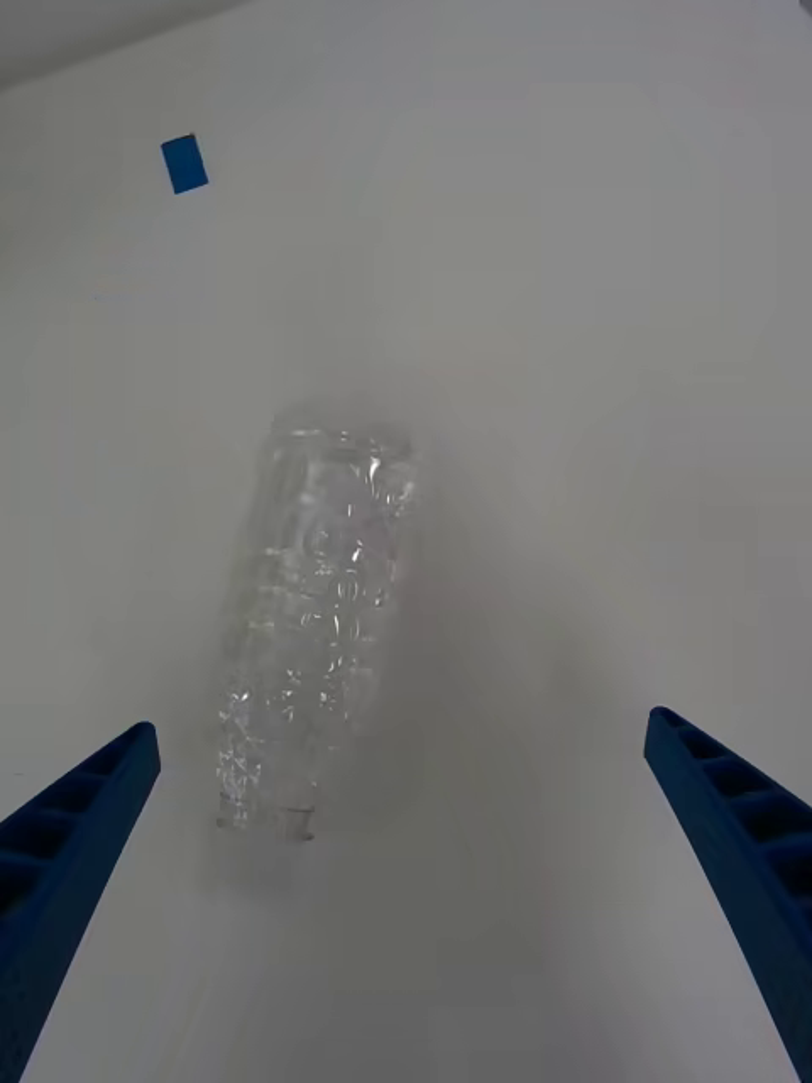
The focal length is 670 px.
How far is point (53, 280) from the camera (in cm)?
33.2
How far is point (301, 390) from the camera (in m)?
0.298
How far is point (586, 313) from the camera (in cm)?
29.8
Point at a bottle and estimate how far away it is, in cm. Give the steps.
Position in the image: (313, 606)
Endpoints: (232, 612), (385, 645)
Size in the image = √((385 - 232)² + (645 - 612)²) = 157 px
Real size ≈ 6.3 cm
Distance from the camera = focal length · real size / size in the image = 670 · 6.3 / 157 = 26.9 cm
